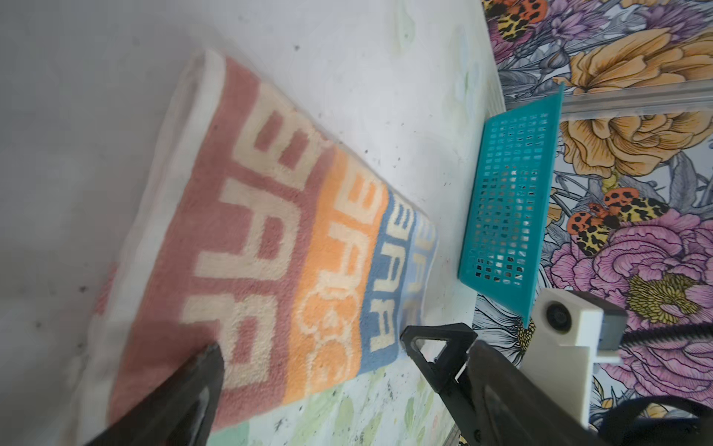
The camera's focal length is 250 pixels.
In gripper-forward terms, how far away is the striped towel at (x=270, y=231) from the tips? Use mm. Reply in plain English.
Approx. 36 mm.
camera image wise should i go up or down to be aiming at the striped towel at (x=270, y=231)
Reply in plain English.
Shift up, then it points at the striped towel at (x=270, y=231).
Determine the left-right offset of the striped towel at (x=270, y=231) from the fingertips. Use mm. Reply in plain English.
Around 34 mm to the left.
